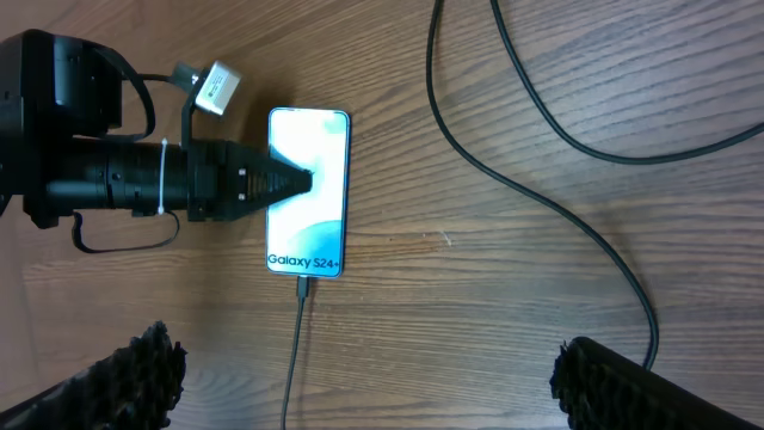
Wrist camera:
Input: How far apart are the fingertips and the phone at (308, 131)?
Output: Around 306 mm
